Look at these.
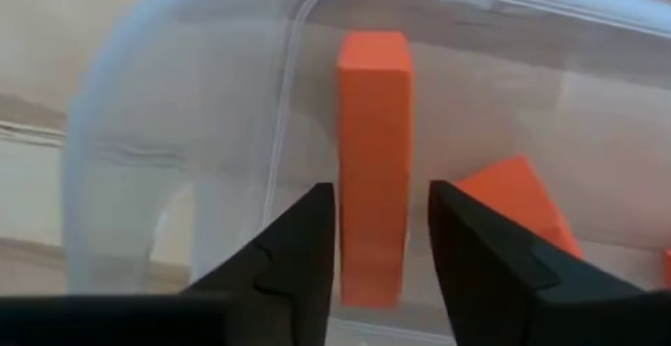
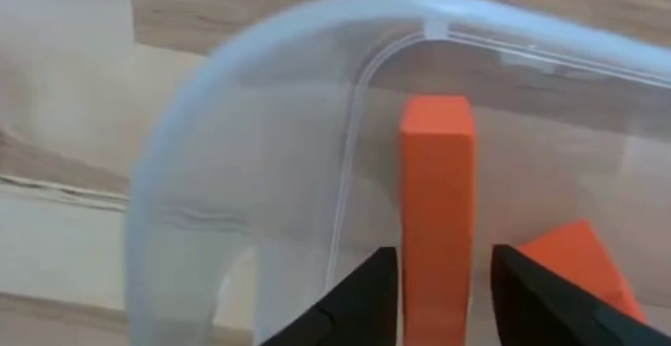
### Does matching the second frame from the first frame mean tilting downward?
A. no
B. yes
A

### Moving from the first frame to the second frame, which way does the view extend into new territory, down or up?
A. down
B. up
B

